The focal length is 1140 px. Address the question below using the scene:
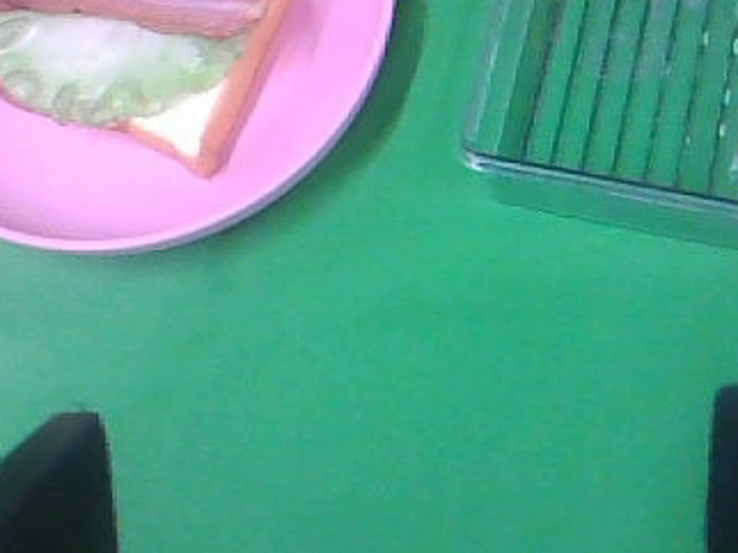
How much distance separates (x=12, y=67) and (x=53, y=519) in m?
0.352

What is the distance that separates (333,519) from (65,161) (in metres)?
0.167

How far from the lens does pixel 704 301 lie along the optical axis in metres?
0.382

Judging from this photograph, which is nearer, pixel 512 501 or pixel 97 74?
pixel 512 501

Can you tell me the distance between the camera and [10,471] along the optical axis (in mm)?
103

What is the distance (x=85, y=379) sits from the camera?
0.406 metres

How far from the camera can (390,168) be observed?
41.5 cm

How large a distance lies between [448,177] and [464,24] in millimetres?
65

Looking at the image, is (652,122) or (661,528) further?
(652,122)

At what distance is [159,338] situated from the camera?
0.407 meters

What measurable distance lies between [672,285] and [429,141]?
101mm

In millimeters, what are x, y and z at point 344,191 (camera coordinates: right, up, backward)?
(-9, 31, -414)

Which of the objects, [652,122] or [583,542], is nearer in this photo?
[583,542]

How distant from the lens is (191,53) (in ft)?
1.354

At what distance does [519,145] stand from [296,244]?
0.088 metres

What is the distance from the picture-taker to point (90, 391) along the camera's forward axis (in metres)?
0.404

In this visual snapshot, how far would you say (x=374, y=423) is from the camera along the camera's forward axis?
0.385 metres

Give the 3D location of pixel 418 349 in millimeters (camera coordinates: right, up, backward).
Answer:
(17, -25, -391)

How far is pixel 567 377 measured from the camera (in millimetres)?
381

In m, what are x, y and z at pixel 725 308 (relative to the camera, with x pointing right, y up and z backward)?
(0.118, -0.010, -0.380)

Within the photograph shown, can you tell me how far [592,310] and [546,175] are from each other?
0.171 ft
